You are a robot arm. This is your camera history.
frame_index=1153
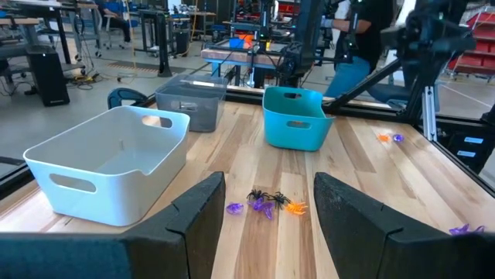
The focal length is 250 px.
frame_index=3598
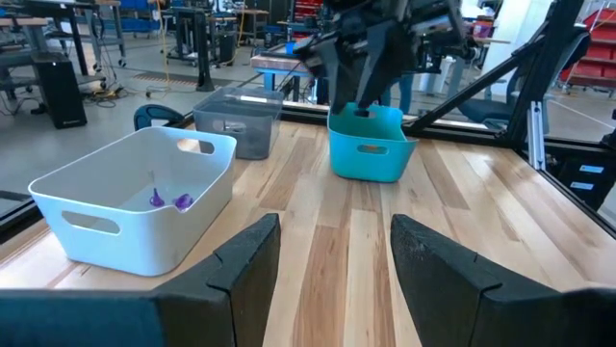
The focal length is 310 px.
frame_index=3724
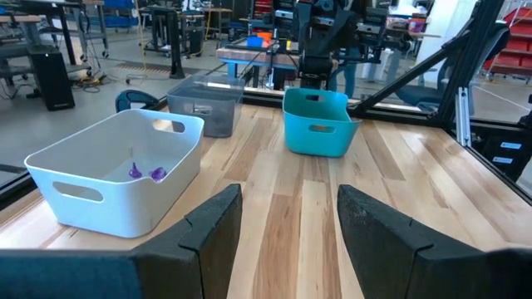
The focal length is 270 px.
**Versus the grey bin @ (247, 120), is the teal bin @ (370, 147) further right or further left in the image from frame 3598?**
Right.

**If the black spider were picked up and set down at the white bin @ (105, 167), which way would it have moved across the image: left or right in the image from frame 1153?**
Left.

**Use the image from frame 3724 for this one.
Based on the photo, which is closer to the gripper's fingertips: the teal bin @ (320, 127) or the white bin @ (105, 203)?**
The white bin.

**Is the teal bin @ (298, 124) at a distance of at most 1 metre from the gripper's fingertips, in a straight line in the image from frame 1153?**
Yes.

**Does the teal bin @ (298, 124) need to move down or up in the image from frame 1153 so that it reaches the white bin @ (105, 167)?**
Down.

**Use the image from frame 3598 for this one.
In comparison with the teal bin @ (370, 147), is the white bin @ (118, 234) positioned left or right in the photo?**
Left.

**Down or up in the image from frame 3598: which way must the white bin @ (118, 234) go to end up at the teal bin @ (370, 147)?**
Up.

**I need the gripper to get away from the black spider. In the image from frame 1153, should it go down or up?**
Up.

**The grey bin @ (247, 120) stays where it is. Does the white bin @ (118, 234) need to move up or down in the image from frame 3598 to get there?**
Up.

